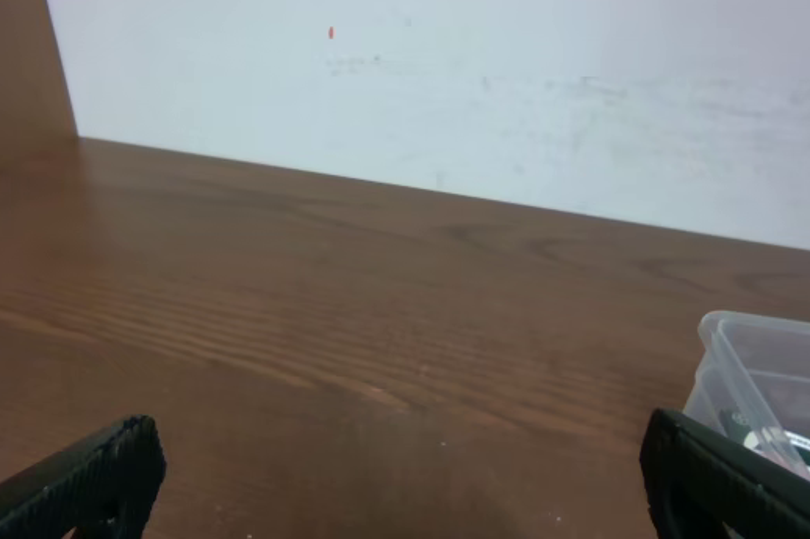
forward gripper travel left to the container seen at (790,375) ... 15.7 centimeters
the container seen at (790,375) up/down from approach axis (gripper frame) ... Down: 11.3 centimeters
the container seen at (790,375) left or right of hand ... Right
